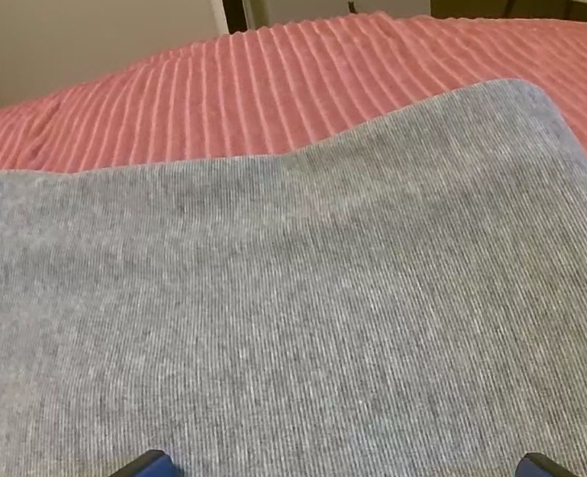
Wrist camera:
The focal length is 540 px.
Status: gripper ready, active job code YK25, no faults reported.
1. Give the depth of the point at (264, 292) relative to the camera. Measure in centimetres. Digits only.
19.2
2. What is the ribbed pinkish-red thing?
It looks like a ribbed cloth cover, perhaps a bedspread.
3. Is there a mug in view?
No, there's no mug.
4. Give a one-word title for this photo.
Fabric
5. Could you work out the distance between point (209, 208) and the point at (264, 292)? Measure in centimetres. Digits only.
5.6
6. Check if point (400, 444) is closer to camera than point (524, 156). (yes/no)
Yes.
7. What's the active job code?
The active job code is YK25.
